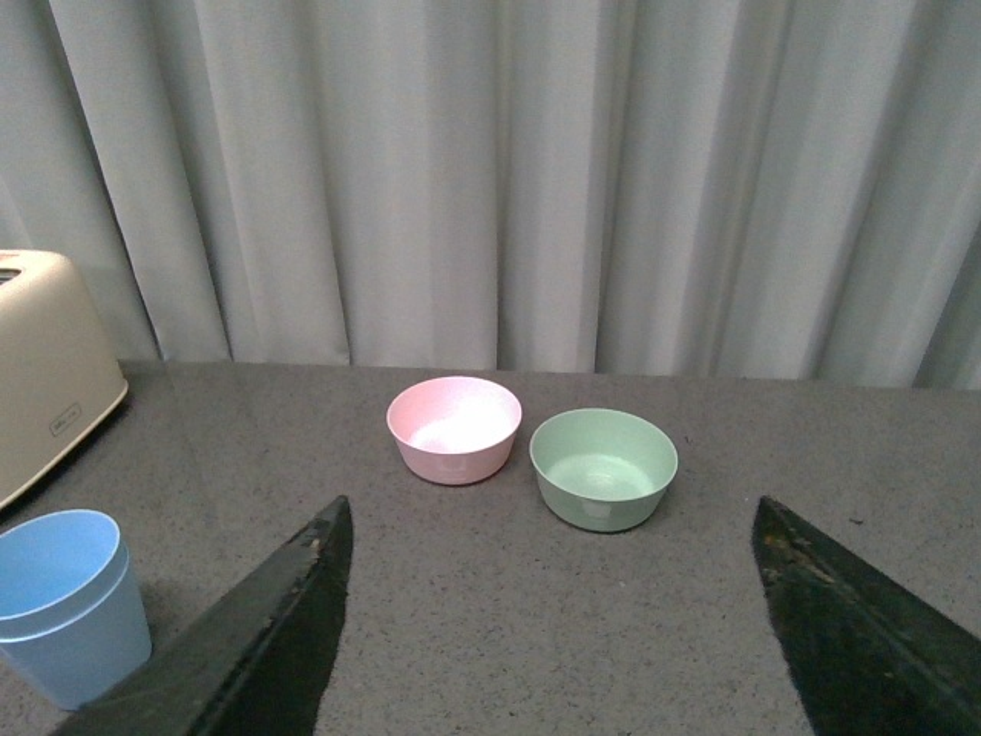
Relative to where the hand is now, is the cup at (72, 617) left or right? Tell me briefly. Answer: Should be left.
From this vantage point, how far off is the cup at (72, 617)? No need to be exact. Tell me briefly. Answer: The depth is 32 cm.
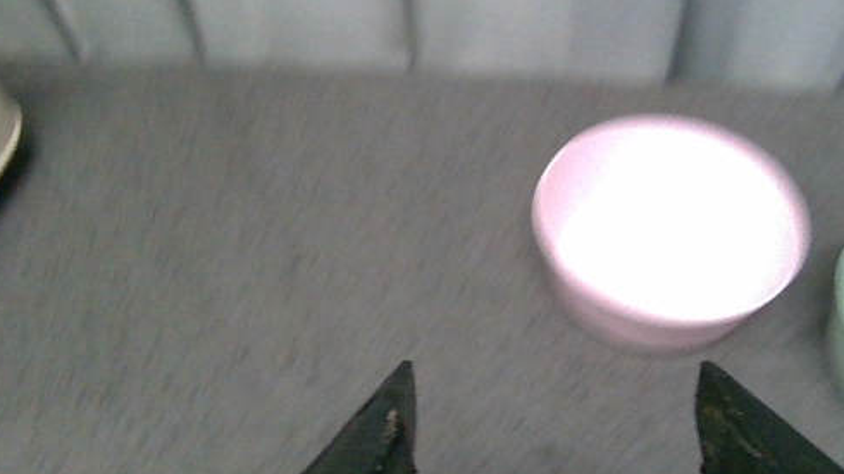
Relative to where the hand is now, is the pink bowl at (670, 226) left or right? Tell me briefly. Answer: Should be right.
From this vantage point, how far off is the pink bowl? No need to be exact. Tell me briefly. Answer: The depth is 36 cm.
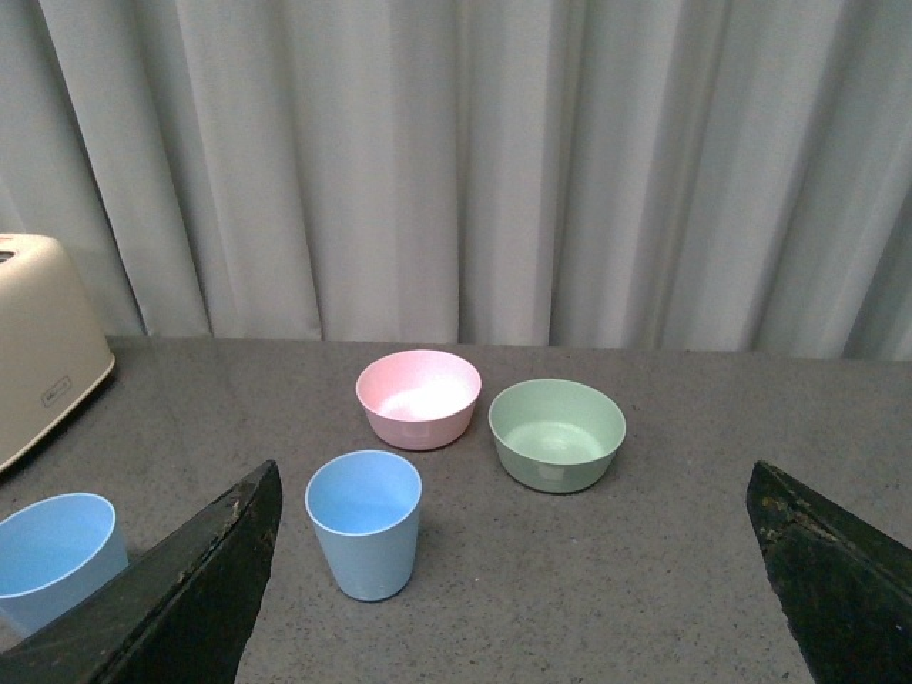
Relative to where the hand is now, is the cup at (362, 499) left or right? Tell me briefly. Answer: Should be left.
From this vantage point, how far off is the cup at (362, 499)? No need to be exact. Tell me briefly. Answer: The depth is 41 cm.
